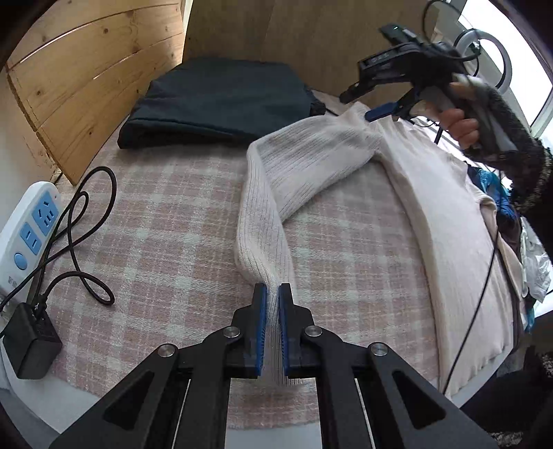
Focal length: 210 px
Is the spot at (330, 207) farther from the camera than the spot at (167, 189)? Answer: Yes
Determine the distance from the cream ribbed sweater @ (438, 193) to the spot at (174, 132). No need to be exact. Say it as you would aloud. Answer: Forty-six centimetres
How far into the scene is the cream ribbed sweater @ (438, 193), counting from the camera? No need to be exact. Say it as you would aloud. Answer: Thirty-two centimetres
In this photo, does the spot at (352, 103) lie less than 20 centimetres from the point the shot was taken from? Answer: No
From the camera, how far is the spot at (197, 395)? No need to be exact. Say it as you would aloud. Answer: Four centimetres
